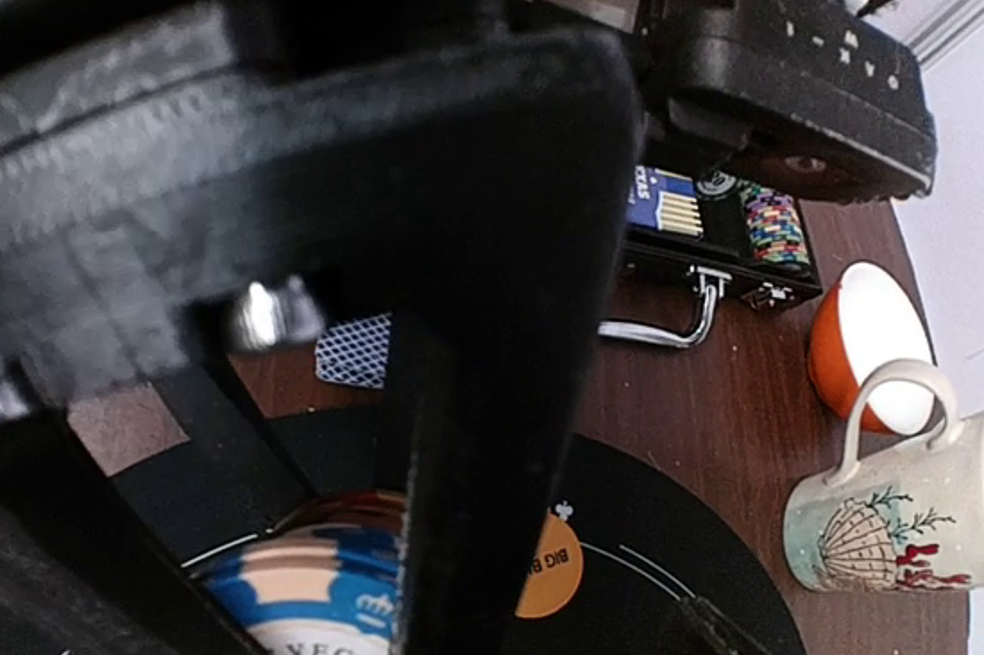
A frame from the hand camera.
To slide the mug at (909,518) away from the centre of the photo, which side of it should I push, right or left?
left
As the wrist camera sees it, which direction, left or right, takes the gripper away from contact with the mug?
left
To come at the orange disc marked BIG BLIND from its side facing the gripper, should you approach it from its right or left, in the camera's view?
left
